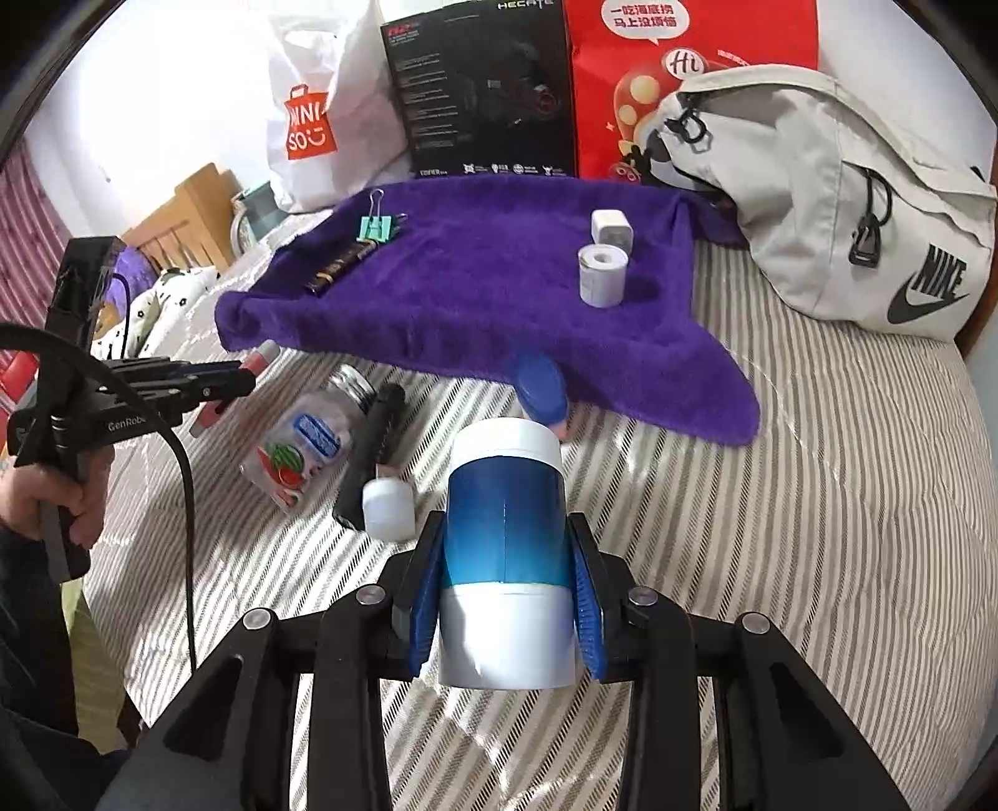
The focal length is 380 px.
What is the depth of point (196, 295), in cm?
79.5
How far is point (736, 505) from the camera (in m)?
0.15
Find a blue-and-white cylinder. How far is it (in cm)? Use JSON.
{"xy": [507, 606], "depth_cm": 8.1}
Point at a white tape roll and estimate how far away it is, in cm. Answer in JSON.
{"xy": [600, 263], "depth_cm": 20.8}
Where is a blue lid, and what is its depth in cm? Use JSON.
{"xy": [538, 381], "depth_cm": 16.5}
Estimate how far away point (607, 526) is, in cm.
15.7
